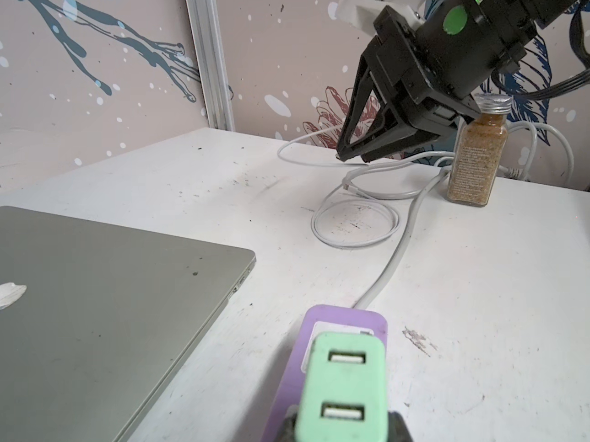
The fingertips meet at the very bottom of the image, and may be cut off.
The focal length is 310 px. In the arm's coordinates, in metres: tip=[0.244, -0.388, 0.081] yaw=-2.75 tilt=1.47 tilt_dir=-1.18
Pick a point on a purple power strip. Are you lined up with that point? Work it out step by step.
Purple power strip: at (325, 318)
Spot straight below the gripper: (334, 428)
Offset right in the picture: about -0.005 m
Offset up in the picture: about 0.075 m
Picture right, in the arm's axes = (cos(yaw), sin(yaw)) = (cos(-2.75), sin(-2.75)) = (-0.924, -0.382)
Picture up, in the arm's axes = (-sin(yaw), cos(yaw)) = (0.382, -0.924)
Move = offset right * picture right + offset up * picture up = -0.005 * (-0.924, -0.382) + 0.075 * (0.382, -0.924) = (0.033, -0.067) m
Goal = tip + move = (0.244, -0.388) + (0.033, -0.067) = (0.277, -0.455) m
Length of the move = sqrt(0.033^2 + (-0.067)^2) = 0.075 m
Lined up (within 0.02 m)? 0.075 >= 0.02, so no
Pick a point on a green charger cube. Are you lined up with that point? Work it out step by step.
Green charger cube: at (343, 403)
Spot straight below the gripper: (334, 428)
Offset right in the picture: about 0.002 m
Offset up in the picture: about -0.001 m
Picture right, in the arm's axes = (cos(yaw), sin(yaw)) = (cos(-2.75), sin(-2.75)) = (-0.924, -0.382)
Picture up, in the arm's axes = (-sin(yaw), cos(yaw)) = (0.382, -0.924)
Move = offset right * picture right + offset up * picture up = 0.002 * (-0.924, -0.382) + (-0.001) * (0.382, -0.924) = (-0.002, 0.000) m
Goal = tip + move = (0.244, -0.388) + (-0.002, 0.000) = (0.242, -0.388) m
Length of the move = sqrt((-0.002)^2 + 0.000^2) = 0.002 m
Lined up (within 0.02 m)? 0.002 < 0.02, so yes
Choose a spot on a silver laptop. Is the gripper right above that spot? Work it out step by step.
Silver laptop: at (29, 386)
Spot straight below the gripper: (334, 428)
Offset right in the picture: about -0.166 m
Offset up in the picture: about 0.051 m
Picture right, in the arm's axes = (cos(yaw), sin(yaw)) = (cos(-2.75), sin(-2.75)) = (-0.924, -0.382)
Picture up, in the arm's axes = (-sin(yaw), cos(yaw)) = (0.382, -0.924)
Move = offset right * picture right + offset up * picture up = -0.166 * (-0.924, -0.382) + 0.051 * (0.382, -0.924) = (0.173, 0.016) m
Goal = tip + move = (0.244, -0.388) + (0.173, 0.016) = (0.417, -0.372) m
Length of the move = sqrt(0.173^2 + 0.016^2) = 0.174 m
Lined up (within 0.02 m)? 0.174 >= 0.02, so no
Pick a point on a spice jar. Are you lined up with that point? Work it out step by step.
Spice jar: at (480, 142)
Spot straight below the gripper: (334, 428)
Offset right in the picture: about 0.162 m
Offset up in the picture: about 0.299 m
Picture right, in the arm's axes = (cos(yaw), sin(yaw)) = (cos(-2.75), sin(-2.75)) = (-0.924, -0.382)
Picture up, in the arm's axes = (-sin(yaw), cos(yaw)) = (0.382, -0.924)
Move = offset right * picture right + offset up * picture up = 0.162 * (-0.924, -0.382) + 0.299 * (0.382, -0.924) = (-0.035, -0.338) m
Goal = tip + move = (0.244, -0.388) + (-0.035, -0.338) = (0.209, -0.726) m
Length of the move = sqrt((-0.035)^2 + (-0.338)^2) = 0.340 m
Lined up (within 0.02 m)? 0.340 >= 0.02, so no
